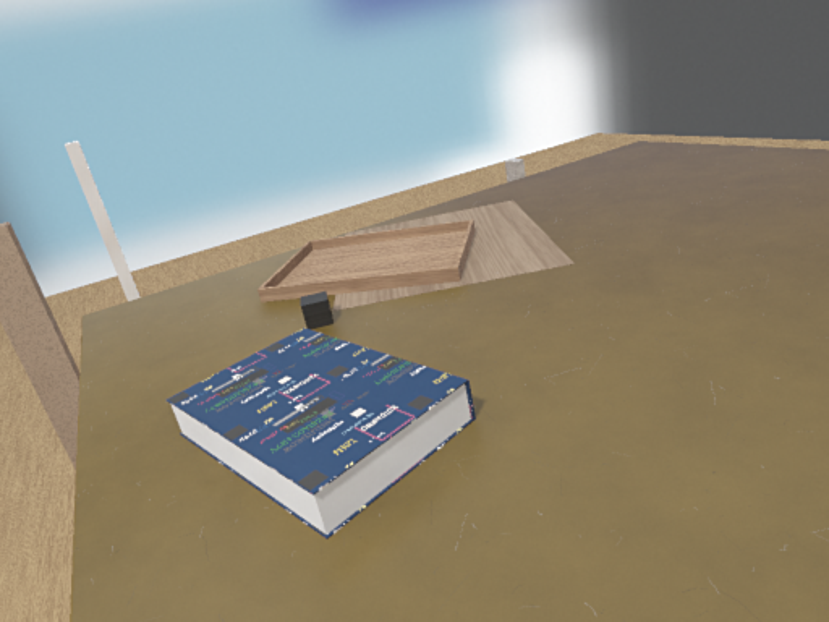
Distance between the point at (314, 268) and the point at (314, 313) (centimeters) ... 18.6 centimetres
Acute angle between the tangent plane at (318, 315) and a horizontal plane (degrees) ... 90°
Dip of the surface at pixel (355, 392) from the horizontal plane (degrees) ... 0°
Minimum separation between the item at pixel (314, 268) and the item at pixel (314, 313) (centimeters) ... 5.4 centimetres
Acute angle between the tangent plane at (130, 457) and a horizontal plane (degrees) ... 0°
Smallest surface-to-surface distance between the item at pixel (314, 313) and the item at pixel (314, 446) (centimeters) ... 6.7 centimetres
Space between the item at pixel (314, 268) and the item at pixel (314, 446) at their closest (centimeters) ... 14.8 centimetres
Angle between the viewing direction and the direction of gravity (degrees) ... 67°
